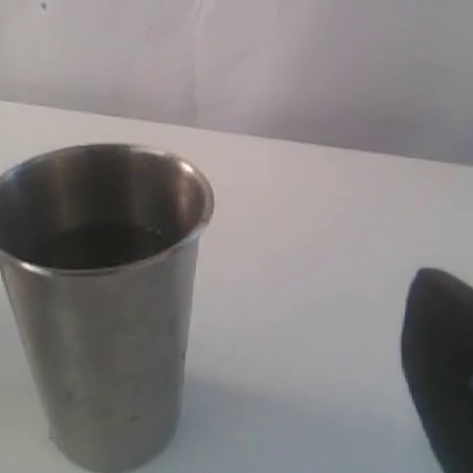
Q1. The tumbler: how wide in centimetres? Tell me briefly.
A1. 7.1 centimetres or so.

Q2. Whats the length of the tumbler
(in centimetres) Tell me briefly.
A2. It's about 13.2 centimetres long.

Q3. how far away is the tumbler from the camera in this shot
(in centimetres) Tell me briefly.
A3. Close to 21.6 centimetres.

